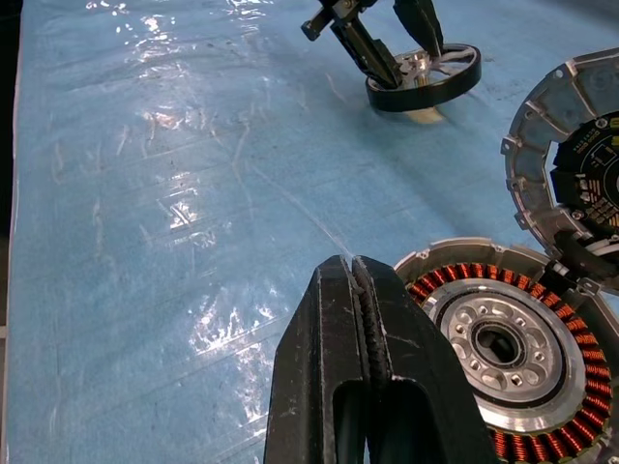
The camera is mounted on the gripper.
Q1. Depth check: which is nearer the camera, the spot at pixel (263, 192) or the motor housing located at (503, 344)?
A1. motor housing located at (503, 344)

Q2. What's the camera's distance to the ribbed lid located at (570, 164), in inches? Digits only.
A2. 5.5

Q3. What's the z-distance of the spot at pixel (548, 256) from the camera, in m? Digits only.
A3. 0.160

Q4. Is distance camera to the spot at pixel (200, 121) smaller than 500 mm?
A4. yep

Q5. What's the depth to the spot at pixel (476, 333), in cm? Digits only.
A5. 14.7

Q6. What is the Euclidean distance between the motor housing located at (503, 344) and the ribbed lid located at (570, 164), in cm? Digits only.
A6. 7.3

